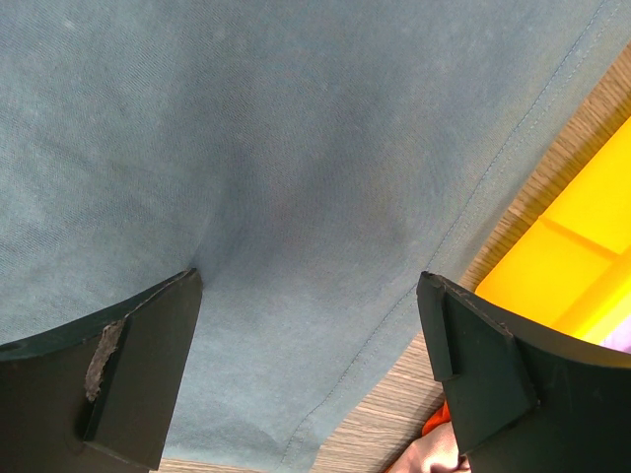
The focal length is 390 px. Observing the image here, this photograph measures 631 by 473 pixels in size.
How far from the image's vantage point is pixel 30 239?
13.1 cm

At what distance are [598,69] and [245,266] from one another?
0.17 metres

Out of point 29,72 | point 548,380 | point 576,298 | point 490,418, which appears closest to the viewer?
point 548,380

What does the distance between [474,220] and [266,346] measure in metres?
0.11

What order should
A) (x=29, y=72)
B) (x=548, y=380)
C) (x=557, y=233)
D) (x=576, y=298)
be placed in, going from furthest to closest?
(x=557, y=233) > (x=576, y=298) > (x=29, y=72) > (x=548, y=380)

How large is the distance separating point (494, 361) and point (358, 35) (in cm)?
10.9

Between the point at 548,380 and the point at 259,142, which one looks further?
the point at 259,142

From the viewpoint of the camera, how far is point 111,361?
86 millimetres

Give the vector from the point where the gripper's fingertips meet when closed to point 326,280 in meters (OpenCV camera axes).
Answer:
(0.007, 0.002, 0.022)

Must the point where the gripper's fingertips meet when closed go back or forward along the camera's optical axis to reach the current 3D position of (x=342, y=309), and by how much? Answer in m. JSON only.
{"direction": "forward", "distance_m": 0.031}

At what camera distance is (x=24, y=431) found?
0.06 metres

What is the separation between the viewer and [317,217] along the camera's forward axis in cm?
15.6

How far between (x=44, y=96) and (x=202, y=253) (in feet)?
0.23

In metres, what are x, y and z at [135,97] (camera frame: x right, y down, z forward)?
(-0.058, -0.044, 0.121)

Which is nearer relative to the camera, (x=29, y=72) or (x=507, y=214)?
(x=29, y=72)

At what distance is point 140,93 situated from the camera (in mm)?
121

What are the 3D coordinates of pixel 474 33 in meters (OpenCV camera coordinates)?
(0.058, -0.075, 0.141)

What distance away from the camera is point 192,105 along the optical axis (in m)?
0.13

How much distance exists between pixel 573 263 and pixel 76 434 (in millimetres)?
172

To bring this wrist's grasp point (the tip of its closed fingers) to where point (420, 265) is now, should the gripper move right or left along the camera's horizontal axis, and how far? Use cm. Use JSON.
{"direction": "right", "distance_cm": 5.1}

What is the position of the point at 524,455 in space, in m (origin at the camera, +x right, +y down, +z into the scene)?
(0.043, 0.046, 0.080)

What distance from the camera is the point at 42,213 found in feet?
0.42

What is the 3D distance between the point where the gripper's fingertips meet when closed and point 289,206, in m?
0.03

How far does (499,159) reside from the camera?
0.17 meters

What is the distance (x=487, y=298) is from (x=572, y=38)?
0.12 m

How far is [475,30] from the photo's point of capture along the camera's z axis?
0.14 meters
